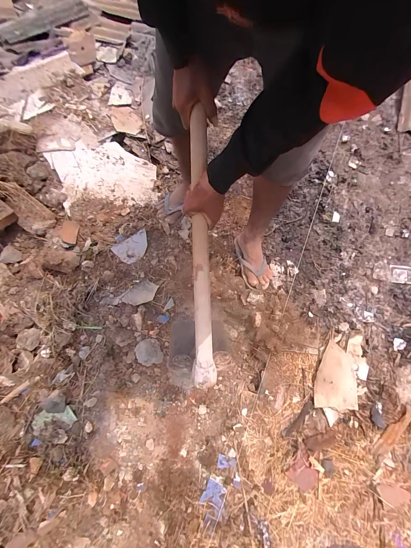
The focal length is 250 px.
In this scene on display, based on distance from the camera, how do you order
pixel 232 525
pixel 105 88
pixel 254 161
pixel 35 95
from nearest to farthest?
pixel 254 161, pixel 232 525, pixel 35 95, pixel 105 88

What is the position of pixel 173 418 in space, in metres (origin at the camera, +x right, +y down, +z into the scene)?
(-0.119, 0.531, 0.918)

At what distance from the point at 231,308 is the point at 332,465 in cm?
59.5

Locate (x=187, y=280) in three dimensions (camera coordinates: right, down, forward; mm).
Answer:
(-67, 26, 951)

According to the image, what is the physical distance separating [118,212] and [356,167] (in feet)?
3.751

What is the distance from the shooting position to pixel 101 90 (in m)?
1.390

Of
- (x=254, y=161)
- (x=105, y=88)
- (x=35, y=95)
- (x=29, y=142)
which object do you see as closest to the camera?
(x=254, y=161)

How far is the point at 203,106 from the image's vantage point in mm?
518

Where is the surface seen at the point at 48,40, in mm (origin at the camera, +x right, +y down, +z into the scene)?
(-978, -1456, 1558)

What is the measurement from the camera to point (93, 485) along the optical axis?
780mm

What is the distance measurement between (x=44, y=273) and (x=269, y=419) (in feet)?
3.051

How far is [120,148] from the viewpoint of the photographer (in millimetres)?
1126

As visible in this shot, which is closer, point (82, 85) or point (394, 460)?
point (394, 460)

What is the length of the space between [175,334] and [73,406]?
435 mm

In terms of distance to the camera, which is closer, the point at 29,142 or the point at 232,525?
the point at 232,525

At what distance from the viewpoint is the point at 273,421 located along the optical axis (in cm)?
83.1

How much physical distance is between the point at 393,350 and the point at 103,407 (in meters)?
1.054

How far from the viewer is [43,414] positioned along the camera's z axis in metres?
0.775

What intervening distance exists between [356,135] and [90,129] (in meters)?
1.306

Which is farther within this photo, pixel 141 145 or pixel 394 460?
pixel 141 145

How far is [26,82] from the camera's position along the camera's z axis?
3.909 feet

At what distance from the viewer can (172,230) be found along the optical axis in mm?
1044

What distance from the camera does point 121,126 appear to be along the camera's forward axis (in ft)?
3.903
